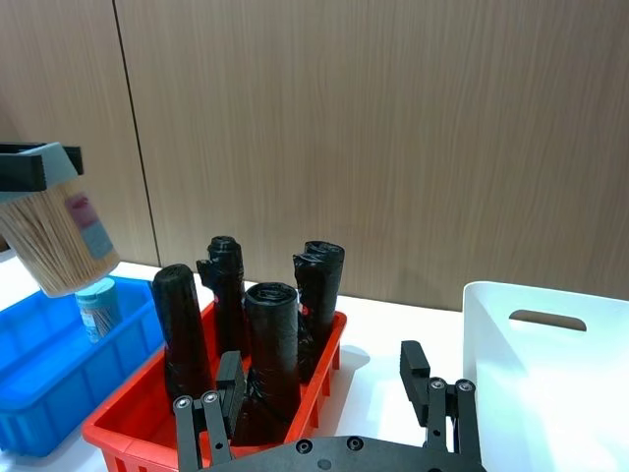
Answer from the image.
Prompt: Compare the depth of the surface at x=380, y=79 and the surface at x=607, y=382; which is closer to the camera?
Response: the surface at x=607, y=382

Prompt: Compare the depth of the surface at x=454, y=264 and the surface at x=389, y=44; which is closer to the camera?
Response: the surface at x=389, y=44

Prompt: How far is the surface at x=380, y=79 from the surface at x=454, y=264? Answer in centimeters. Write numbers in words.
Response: twenty-nine centimetres

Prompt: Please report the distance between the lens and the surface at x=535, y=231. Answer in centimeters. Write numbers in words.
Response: fifty-three centimetres

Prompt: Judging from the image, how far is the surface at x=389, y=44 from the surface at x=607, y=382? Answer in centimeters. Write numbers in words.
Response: forty-eight centimetres

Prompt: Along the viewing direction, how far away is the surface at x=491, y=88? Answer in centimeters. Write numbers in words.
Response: forty-eight centimetres

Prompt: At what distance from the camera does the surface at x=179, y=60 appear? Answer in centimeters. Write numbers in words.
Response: sixty centimetres

